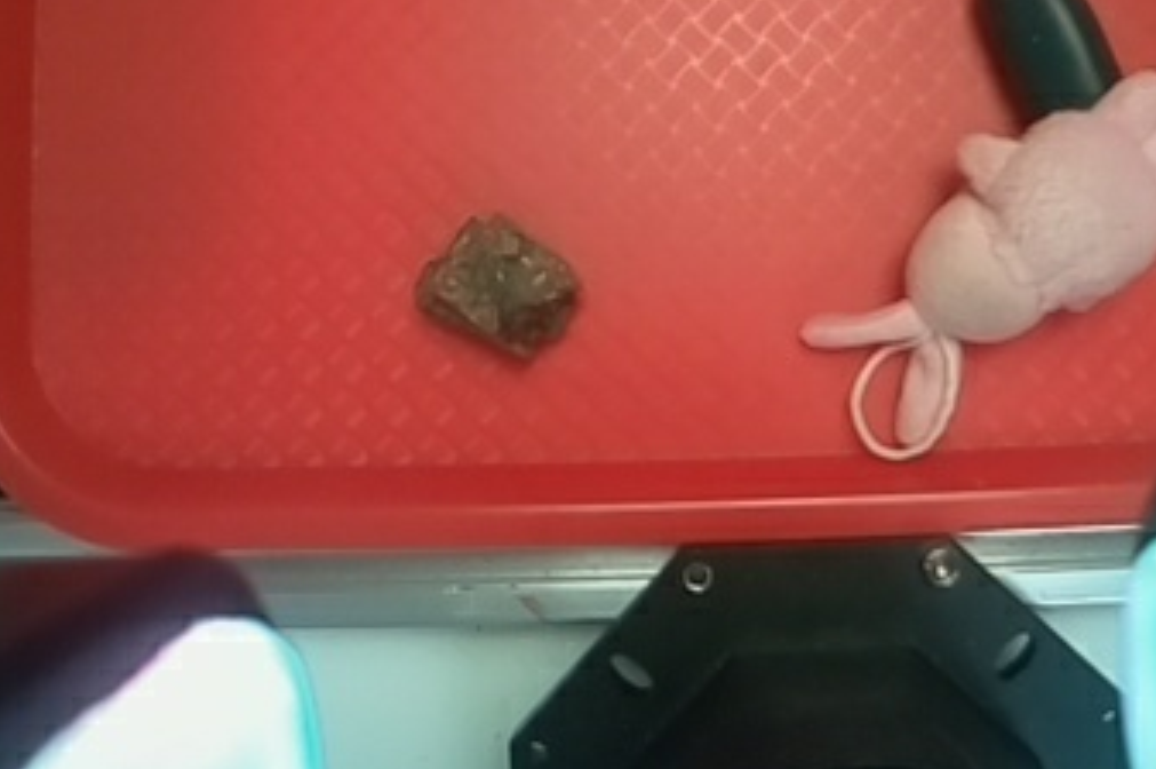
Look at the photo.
- Sweeping a vertical line from the image's left edge toward its right, would it reach the brown rock before the pink plush animal?
= yes
- Which of the brown rock or the pink plush animal would come nearer the other if slid leftward in the camera's view?
= the pink plush animal
